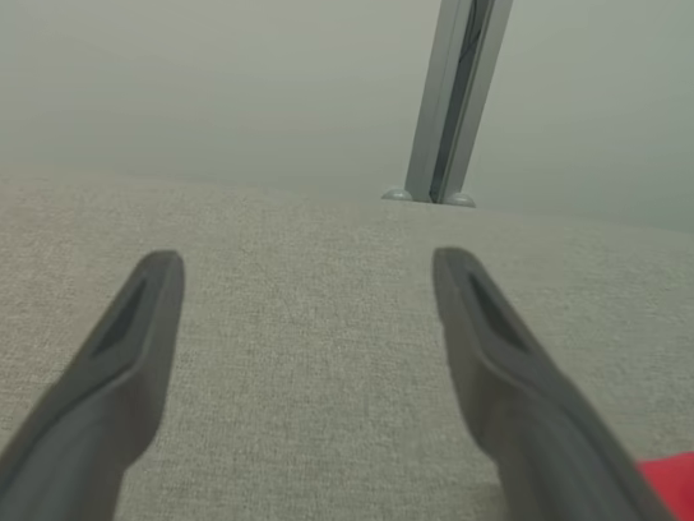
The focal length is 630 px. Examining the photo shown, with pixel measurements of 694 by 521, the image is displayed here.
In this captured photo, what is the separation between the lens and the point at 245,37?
640 millimetres

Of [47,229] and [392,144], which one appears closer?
[47,229]

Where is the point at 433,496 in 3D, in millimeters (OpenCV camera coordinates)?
(30, 83, 227)

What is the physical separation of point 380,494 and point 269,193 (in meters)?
0.252

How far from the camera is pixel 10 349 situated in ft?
0.850

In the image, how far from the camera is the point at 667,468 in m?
0.218

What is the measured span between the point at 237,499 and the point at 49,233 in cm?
20.6

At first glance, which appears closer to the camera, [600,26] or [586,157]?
[600,26]

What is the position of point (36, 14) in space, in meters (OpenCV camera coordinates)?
(-0.324, -0.257, 0.623)

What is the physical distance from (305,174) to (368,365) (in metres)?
0.473

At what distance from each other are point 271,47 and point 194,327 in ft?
1.451

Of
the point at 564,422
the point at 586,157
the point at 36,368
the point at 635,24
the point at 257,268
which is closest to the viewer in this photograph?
the point at 564,422

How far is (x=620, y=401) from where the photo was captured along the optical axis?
11.00 inches

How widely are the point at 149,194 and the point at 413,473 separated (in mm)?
258

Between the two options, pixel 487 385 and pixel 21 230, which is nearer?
pixel 487 385

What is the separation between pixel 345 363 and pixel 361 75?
460 mm

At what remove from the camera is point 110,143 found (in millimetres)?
700

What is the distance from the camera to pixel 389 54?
656mm

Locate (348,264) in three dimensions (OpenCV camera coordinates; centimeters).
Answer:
(0.1, 0.3, 35.1)

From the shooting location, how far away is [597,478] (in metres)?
0.068

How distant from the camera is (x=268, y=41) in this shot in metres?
0.644

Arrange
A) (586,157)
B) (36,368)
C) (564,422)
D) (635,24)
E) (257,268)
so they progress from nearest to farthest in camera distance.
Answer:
(564,422)
(36,368)
(257,268)
(635,24)
(586,157)

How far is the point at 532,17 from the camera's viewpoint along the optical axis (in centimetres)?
64.3
